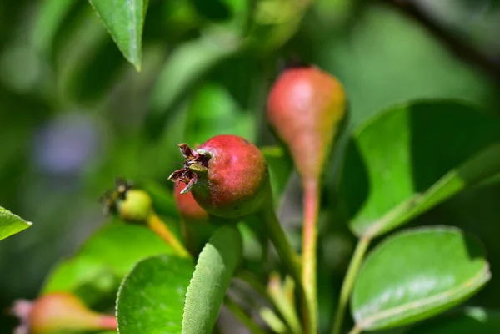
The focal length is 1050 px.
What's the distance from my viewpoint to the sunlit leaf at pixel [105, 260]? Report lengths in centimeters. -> 27.1 centimeters.
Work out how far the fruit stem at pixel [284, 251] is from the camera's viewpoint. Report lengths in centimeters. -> 22.6 centimeters.
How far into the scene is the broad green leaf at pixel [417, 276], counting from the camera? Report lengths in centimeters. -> 23.8 centimeters.
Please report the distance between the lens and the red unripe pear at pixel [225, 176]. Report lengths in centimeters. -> 20.0 centimeters.
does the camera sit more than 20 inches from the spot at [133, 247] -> No.
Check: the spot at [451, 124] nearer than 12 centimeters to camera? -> No.
